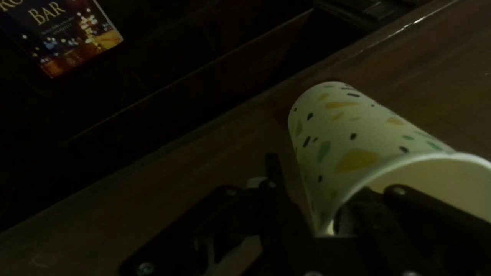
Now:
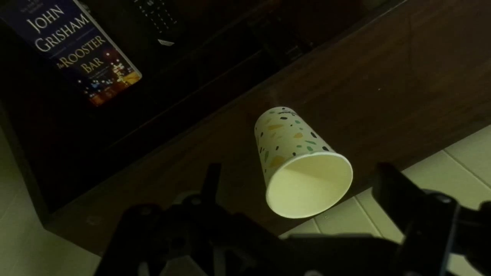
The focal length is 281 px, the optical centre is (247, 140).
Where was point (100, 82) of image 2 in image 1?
[59, 41]
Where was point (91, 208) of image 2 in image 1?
[41, 242]
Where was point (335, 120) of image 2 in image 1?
[420, 114]
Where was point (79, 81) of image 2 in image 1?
[23, 36]
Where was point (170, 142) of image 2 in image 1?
[189, 136]
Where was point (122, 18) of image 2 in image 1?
out of view
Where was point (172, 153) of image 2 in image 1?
[190, 154]
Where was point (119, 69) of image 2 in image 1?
[90, 25]
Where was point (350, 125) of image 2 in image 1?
[433, 123]
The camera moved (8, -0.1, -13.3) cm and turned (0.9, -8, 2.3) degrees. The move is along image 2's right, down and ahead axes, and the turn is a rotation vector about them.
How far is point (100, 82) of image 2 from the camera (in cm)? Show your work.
Match in image 1: (59, 41)
Lens distortion: small
With the camera's turn undone = (59, 41) rotated by (-0.9, 8, -2.3) degrees = (109, 60)
Parallax in y = 60 - 82 = -22 px
Pixels from centre = 60 - 140 = -80 px
Depth = (focal length * move down - pixels from centre * move ahead) / parallax = (281 * (-0.1) - (-80) * (-13.3)) / (-22) = (-28.1 - 1064) / (-22) = -1092.1 / (-22) = 49.6 cm
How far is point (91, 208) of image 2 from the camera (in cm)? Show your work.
Match in image 1: (41, 242)
Lens distortion: small
With the camera's turn undone = (41, 242) rotated by (-0.9, 8, -2.3) degrees = (99, 245)
Parallax in y = 245 - 208 = 37 px
Pixels from centre = 245 - 140 = 105 px
Depth = (focal length * move down - pixels from centre * move ahead) / parallax = (281 * (-0.1) - 105 * (-13.3)) / 37 = (-28.1 - (-1396.5)) / 37 = 1368.4 / 37 = 37.0 cm
